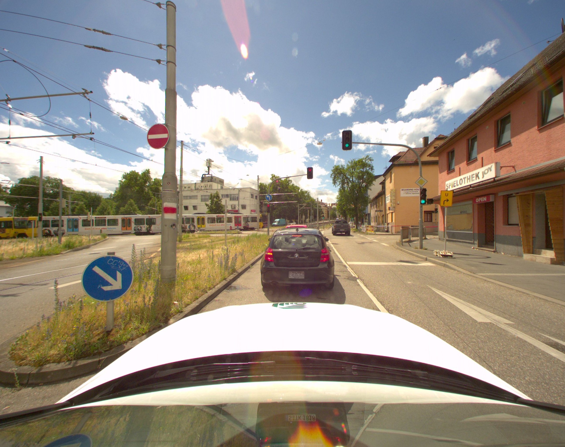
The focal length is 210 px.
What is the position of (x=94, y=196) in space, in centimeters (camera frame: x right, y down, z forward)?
(-7243, -962, 7962)

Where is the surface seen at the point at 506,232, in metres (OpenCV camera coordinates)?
(9.59, 0.45, 9.20)

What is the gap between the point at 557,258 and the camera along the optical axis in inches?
273

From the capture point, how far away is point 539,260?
738cm

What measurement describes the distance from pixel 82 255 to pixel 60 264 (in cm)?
290

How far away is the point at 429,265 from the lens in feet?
24.4

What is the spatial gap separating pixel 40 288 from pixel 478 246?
56.0 ft

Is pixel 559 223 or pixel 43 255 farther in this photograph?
pixel 43 255

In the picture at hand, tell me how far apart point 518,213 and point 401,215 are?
18704mm

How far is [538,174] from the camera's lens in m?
6.73

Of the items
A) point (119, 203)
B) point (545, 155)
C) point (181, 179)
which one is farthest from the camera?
point (119, 203)

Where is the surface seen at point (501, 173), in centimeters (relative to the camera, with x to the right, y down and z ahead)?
(968, -218, 951)

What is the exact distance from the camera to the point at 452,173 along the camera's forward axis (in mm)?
13563

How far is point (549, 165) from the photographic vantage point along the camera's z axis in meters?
6.80

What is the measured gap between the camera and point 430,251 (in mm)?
9894

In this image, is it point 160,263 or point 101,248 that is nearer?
point 160,263

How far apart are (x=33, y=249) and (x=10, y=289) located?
10.0m

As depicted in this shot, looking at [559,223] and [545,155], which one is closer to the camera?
[559,223]

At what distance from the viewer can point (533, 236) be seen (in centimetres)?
796

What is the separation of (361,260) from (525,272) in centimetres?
453

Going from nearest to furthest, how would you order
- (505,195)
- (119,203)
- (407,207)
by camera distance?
(505,195), (407,207), (119,203)

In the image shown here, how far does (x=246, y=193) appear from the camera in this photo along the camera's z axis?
69343mm

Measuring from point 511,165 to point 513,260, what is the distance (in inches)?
162
